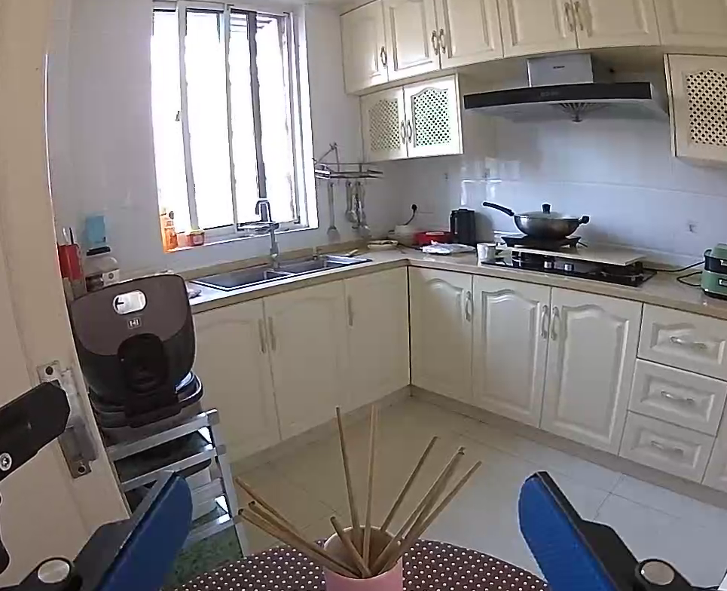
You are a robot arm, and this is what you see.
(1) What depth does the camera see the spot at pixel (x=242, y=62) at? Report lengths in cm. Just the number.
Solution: 231.5
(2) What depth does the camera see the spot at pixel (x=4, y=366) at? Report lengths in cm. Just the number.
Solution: 36.2
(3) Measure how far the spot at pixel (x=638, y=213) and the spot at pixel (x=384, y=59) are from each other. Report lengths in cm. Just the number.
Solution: 157.2
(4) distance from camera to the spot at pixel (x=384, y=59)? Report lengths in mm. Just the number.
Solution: 2400
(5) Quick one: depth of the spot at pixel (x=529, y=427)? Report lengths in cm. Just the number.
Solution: 199.6
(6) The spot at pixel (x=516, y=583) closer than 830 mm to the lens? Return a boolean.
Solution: true
